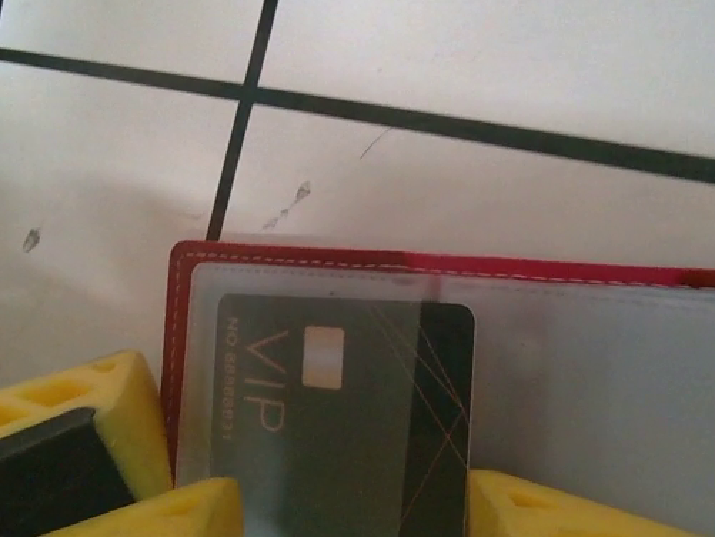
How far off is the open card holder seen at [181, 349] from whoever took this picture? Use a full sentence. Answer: The depth of the open card holder seen at [181, 349] is 12.0 cm.
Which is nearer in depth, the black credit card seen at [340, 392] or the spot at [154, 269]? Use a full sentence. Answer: Measured from the camera, the closer of the black credit card seen at [340, 392] and the spot at [154, 269] is the black credit card seen at [340, 392].
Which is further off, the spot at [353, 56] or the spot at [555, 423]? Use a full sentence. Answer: Comparing the spot at [353, 56] with the spot at [555, 423], the object at greater depth is the spot at [353, 56].
